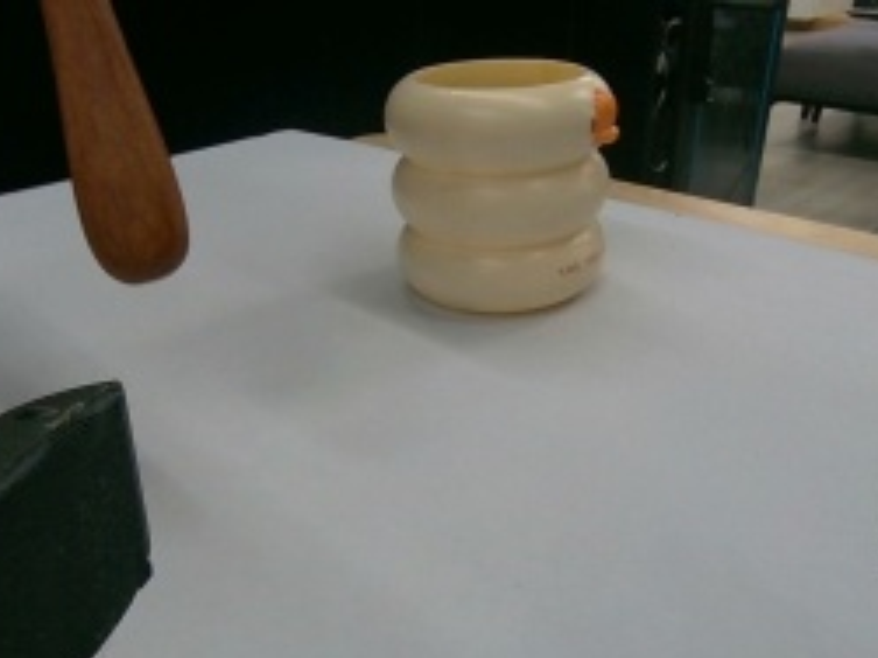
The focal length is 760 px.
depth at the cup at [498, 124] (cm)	30.7
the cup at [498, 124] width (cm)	9.7
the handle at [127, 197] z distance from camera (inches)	8.4
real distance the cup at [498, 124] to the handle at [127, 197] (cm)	15.5
